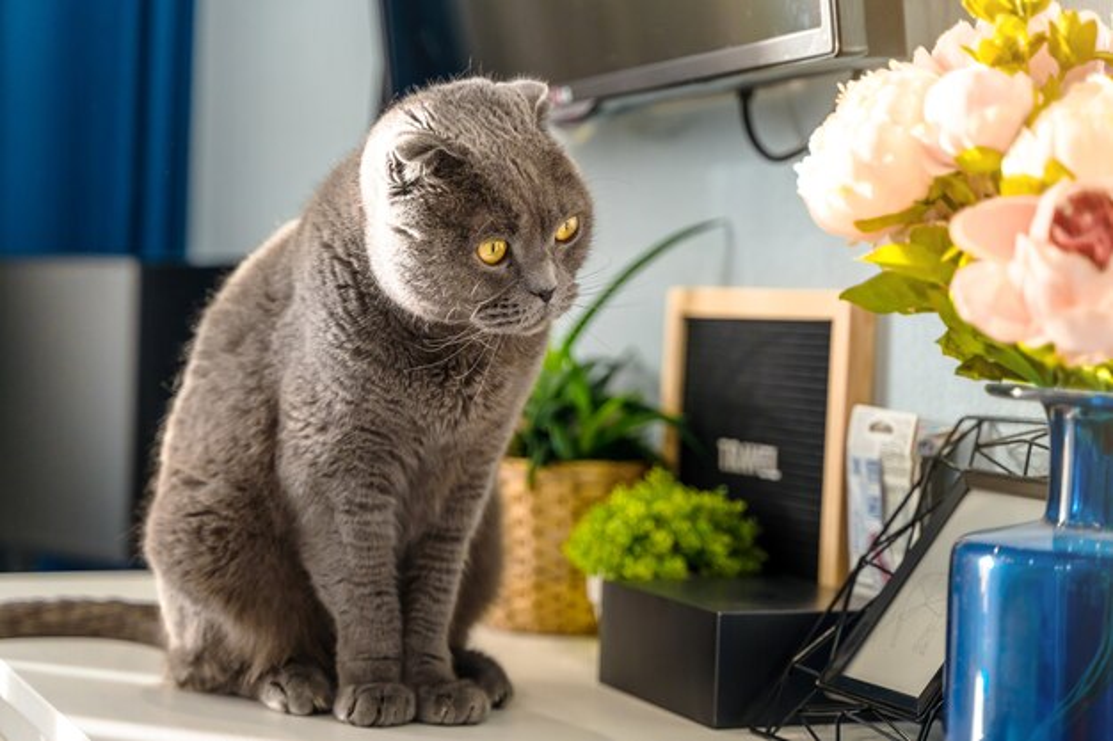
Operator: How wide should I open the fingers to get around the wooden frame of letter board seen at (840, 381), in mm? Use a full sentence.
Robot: The real width of the wooden frame of letter board seen at (840, 381) is roughly 200mm.
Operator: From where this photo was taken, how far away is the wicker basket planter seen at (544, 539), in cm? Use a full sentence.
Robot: From the viewpoint of this photo, the wicker basket planter seen at (544, 539) is 219.0cm away.
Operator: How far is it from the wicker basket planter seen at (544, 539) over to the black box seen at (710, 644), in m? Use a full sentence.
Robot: A string stretched from the wicker basket planter seen at (544, 539) to the black box seen at (710, 644) would measure 0.369m.
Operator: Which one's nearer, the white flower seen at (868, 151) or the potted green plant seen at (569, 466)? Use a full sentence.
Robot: Between the white flower seen at (868, 151) and the potted green plant seen at (569, 466), the one that comes first in depth is the white flower.
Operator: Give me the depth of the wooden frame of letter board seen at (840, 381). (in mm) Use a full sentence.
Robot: Looking through the camera, the wooden frame of letter board seen at (840, 381) is about 2036mm away.
